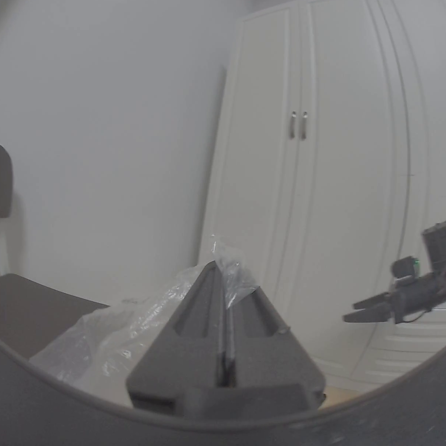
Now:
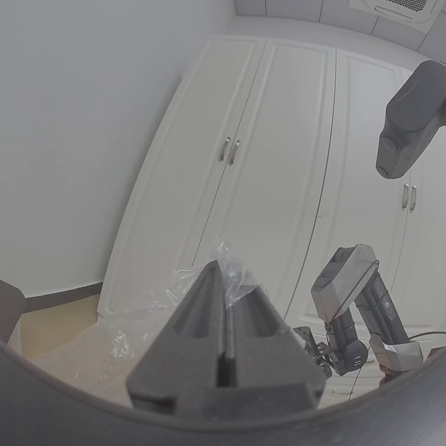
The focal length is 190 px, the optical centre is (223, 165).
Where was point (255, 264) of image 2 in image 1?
[351, 241]
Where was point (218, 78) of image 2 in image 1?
[263, 55]
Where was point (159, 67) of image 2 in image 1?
[202, 65]
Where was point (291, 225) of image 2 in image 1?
[383, 191]
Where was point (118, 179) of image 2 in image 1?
[192, 182]
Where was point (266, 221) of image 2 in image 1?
[355, 192]
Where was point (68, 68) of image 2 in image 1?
[117, 91]
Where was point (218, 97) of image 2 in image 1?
[270, 75]
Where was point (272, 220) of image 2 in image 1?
[362, 189]
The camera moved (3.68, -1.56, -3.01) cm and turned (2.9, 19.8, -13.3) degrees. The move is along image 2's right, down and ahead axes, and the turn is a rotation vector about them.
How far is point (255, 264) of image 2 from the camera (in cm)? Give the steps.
Same point in image 1: (351, 241)
Lens distortion: too large to triangulate
Estimated depth ~ 65.1 cm
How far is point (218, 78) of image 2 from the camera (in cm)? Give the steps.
Same point in image 1: (263, 55)
Lens distortion: too large to triangulate
Estimated depth ~ 94.0 cm
